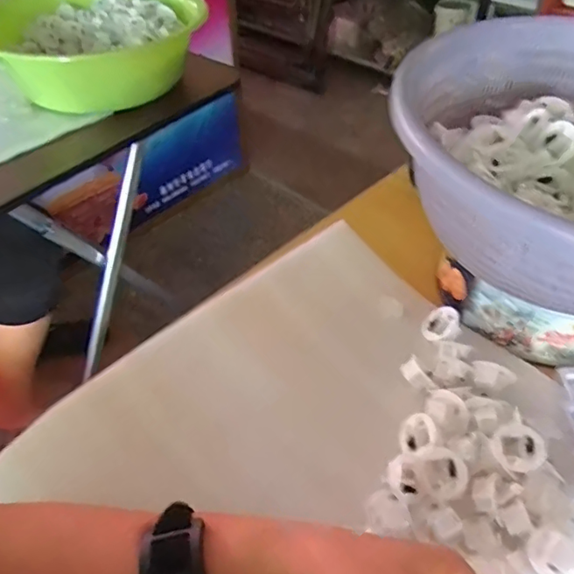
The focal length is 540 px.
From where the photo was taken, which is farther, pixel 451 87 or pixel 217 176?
pixel 217 176

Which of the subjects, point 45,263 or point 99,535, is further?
point 45,263

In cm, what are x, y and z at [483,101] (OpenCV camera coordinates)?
(17.0, -16.0, 48.3)

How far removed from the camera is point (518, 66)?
0.47m

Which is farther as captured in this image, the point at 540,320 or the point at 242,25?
the point at 242,25

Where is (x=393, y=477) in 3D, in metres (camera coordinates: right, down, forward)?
(0.071, 0.127, 0.361)

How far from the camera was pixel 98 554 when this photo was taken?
11.78 inches

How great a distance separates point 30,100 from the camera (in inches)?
30.07

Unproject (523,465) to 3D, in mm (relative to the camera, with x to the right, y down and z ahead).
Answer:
(153, 116, 353)

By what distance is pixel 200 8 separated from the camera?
0.82m

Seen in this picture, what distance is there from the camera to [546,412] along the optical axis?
0.41 meters

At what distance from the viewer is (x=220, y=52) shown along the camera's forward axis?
5.397ft

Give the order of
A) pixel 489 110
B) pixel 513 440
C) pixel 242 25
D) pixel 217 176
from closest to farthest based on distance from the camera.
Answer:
pixel 513 440 < pixel 489 110 < pixel 217 176 < pixel 242 25

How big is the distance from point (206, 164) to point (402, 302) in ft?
4.48

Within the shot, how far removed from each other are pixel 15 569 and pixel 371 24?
220.0 cm

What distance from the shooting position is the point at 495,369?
0.41 metres

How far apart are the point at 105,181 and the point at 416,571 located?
54.19 inches

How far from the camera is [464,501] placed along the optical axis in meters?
0.35

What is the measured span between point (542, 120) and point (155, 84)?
2.039 ft

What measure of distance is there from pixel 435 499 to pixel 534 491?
6.1 cm

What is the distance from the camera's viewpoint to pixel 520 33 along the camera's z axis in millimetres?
454

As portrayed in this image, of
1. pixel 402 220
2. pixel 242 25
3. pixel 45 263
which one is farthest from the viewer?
pixel 242 25
